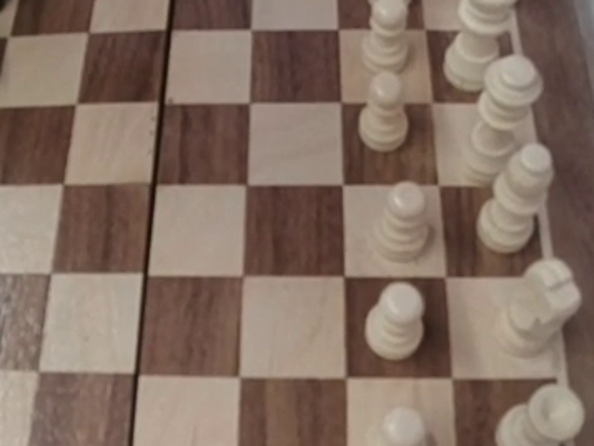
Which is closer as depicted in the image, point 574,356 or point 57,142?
point 574,356

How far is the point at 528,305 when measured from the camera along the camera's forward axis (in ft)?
0.711

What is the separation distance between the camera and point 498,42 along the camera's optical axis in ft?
0.940

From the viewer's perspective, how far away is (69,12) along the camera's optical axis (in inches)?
11.59

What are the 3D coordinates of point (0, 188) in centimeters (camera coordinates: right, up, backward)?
(-9.5, 1.1, -26.3)

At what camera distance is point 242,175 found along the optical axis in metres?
0.263

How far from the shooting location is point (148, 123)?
0.892 ft

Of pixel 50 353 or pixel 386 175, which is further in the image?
pixel 386 175

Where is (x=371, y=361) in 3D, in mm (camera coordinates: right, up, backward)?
(21, -39, -236)

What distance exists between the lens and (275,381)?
234 millimetres

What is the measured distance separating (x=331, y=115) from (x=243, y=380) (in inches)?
3.59

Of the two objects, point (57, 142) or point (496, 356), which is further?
point (57, 142)

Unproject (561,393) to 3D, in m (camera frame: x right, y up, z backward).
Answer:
(0.064, -0.041, -0.201)

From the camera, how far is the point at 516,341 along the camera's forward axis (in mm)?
231

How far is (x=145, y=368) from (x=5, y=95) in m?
0.111

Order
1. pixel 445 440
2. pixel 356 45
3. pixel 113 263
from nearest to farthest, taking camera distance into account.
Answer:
pixel 445 440, pixel 113 263, pixel 356 45

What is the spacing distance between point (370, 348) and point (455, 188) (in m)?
0.058

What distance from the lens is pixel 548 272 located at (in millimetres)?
208

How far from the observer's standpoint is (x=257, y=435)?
0.745 feet

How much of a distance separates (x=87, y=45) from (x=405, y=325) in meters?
0.151

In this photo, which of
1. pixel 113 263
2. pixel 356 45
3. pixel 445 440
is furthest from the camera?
pixel 356 45

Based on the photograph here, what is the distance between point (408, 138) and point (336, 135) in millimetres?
23

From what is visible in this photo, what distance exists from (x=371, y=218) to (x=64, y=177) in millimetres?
98
